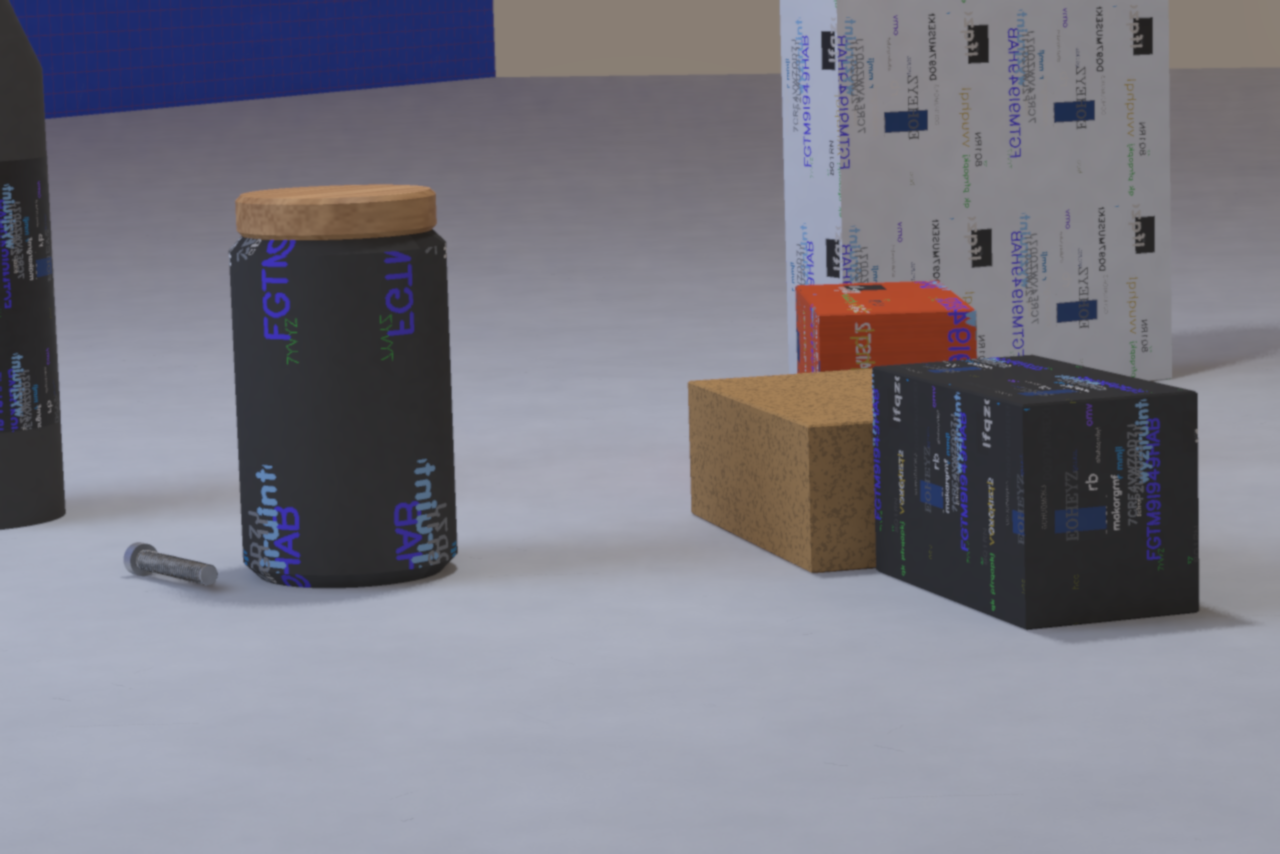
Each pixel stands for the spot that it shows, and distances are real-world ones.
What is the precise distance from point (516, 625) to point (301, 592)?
0.360ft

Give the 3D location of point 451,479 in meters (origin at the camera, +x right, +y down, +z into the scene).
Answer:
(-0.070, 0.019, 1.282)

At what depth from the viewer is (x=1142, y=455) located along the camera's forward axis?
45.38 inches

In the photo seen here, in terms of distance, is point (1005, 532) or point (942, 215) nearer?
point (1005, 532)

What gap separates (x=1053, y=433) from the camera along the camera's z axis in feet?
3.742

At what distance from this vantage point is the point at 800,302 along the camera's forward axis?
5.061 ft

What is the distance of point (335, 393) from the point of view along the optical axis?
49.05 inches

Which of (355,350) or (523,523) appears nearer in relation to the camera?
(355,350)

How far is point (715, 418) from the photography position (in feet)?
4.471

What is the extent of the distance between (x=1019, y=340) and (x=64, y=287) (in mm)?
970

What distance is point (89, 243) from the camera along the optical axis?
2887 millimetres

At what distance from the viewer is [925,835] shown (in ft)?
2.910

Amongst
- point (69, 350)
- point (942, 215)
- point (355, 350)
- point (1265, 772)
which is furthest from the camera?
point (69, 350)

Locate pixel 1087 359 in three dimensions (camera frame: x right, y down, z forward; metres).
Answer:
(0.227, -0.034, 1.758)

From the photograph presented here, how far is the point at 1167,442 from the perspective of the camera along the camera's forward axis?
3.790 feet

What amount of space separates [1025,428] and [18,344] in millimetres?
471

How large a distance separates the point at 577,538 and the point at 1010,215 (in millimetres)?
451
